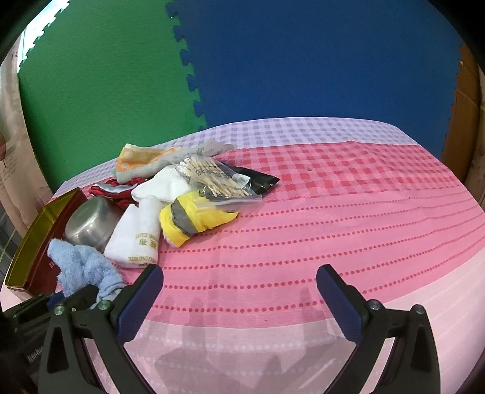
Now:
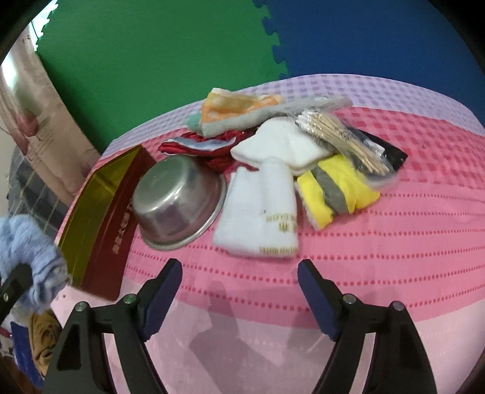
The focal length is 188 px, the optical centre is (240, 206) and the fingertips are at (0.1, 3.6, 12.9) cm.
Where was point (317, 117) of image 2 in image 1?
[189, 161]
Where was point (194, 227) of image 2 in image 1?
[100, 247]
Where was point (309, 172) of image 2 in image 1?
[170, 204]
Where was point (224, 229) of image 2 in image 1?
[111, 246]
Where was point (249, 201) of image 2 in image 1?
[130, 227]
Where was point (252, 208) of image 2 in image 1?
[129, 231]
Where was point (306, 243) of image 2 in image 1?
[168, 258]
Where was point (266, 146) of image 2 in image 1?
[151, 188]
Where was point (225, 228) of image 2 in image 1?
[112, 245]
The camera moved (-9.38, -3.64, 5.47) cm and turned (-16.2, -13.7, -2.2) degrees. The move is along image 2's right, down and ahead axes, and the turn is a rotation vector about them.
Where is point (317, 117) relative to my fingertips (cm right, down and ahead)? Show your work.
Match in image 1: (189, 161)
Lens distortion: too large to triangulate
Depth by eye ≈ 18.9 cm
Right of the camera ≈ 9.0 cm
Down from the camera ≈ -10.4 cm
Offset = (right, down, depth) - fingertips = (9.0, -10.4, 18.9) - (0.1, 3.6, 12.9) = (8.9, -14.0, 6.0) cm
If I closed now, would that point be between the fingertips? no
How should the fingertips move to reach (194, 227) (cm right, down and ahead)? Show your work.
Match in image 1: (100, 247)
Lens distortion: too large to triangulate
Depth by eye ≈ 20.1 cm
Right of the camera ≈ -5.1 cm
Down from the camera ≈ 2.3 cm
Offset = (right, down, depth) - fingertips = (-5.1, 2.3, 20.1) - (0.1, 3.6, 12.9) = (-5.2, -1.3, 7.2) cm
If I closed now, would that point be between the fingertips? no
